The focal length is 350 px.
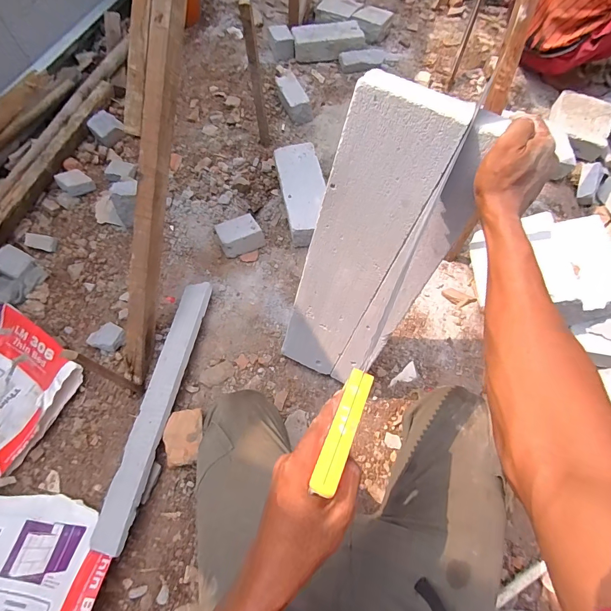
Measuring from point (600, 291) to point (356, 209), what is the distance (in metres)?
0.66

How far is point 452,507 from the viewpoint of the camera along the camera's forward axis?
469 millimetres

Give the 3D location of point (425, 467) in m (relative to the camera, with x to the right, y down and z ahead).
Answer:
(0.176, 0.238, 0.516)

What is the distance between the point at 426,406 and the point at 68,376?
78.2cm

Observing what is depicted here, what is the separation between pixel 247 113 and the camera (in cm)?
125.4

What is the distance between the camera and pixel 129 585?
26.66 inches

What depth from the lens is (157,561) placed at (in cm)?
69.4

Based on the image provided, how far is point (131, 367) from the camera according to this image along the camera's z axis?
2.718 feet

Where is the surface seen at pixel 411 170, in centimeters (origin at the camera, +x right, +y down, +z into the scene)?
(13.6, -17.2, 44.8)

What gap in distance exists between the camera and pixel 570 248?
2.812ft

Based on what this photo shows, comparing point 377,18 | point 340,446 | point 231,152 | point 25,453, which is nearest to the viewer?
point 340,446

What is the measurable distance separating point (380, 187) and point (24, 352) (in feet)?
3.05

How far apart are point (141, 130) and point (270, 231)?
1.403 ft

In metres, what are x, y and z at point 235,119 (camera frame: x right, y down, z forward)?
(-0.246, -0.658, 1.240)

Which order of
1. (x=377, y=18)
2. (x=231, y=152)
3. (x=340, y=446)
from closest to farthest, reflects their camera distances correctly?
(x=340, y=446), (x=231, y=152), (x=377, y=18)

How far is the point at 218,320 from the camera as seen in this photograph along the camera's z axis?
0.91 meters

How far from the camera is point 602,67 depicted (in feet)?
4.85

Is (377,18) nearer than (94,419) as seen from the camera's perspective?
No

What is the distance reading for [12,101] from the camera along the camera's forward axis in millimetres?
1156

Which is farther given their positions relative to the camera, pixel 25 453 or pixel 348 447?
pixel 25 453

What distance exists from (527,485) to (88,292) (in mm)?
1035

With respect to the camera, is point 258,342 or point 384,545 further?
point 258,342

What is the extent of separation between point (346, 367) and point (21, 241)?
1007mm
